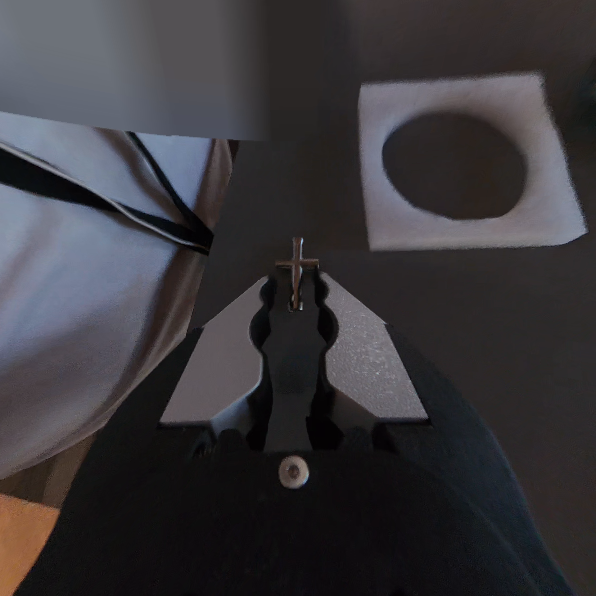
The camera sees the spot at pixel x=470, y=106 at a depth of eighteen centimetres.
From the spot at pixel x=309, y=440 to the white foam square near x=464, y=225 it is sixteen centimetres.
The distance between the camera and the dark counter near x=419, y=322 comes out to fifteen centimetres.
